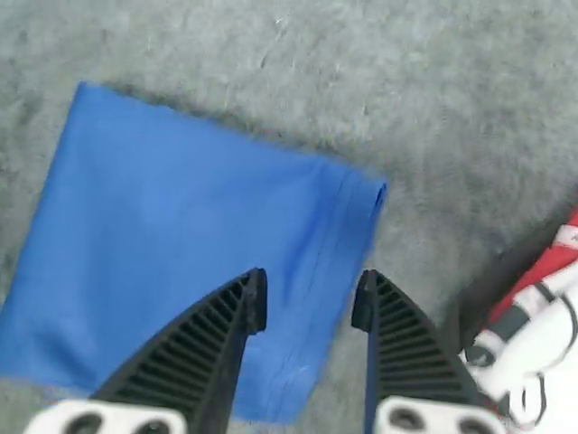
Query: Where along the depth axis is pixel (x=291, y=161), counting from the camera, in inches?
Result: 9.2 inches
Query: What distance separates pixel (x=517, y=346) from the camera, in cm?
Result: 19.9 centimetres
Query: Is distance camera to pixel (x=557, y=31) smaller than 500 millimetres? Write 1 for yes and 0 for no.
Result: 1
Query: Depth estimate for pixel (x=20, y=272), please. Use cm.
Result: 22.4 centimetres
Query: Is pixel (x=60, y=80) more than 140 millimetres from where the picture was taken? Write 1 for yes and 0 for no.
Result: 1
